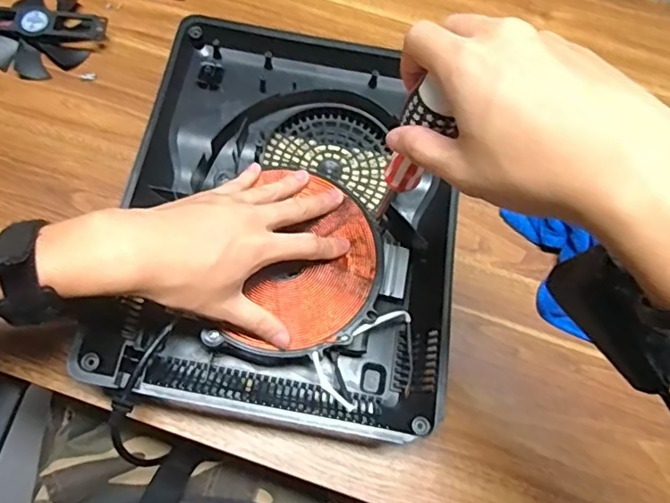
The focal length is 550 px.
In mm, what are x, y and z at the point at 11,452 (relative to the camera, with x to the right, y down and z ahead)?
(-384, 239, 630)

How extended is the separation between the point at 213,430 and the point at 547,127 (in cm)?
33.7

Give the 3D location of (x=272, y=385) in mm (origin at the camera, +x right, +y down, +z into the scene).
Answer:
(-50, 106, 434)

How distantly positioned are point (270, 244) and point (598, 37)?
1.571ft

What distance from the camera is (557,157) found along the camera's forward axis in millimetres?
225

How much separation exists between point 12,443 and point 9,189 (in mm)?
328

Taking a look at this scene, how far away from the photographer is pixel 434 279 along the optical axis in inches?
18.09

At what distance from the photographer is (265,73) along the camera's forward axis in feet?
1.73

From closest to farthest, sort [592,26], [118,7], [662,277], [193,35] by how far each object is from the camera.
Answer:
[662,277] → [193,35] → [118,7] → [592,26]

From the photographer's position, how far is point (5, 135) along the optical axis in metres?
0.51

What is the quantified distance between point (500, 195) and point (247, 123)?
0.29 metres

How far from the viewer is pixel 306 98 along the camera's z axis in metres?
0.51

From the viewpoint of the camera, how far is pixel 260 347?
1.349 feet

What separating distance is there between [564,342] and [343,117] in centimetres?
28.5

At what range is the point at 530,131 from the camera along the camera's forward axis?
0.23 meters

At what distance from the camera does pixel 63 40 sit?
542mm

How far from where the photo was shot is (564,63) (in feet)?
0.78

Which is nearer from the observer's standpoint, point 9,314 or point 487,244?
point 9,314

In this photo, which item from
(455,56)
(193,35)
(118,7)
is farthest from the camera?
(118,7)

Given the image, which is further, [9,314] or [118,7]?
[118,7]

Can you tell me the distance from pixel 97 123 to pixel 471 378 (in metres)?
0.42

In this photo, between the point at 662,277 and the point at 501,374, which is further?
the point at 501,374

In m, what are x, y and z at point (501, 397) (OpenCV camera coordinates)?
(0.137, 0.121, 0.471)
